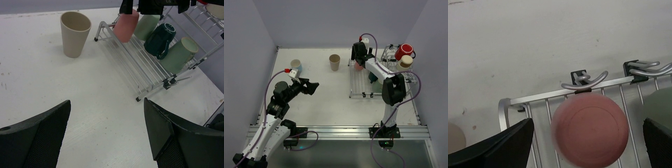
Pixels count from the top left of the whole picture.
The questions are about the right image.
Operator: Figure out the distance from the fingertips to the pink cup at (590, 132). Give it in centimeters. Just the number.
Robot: 1.0
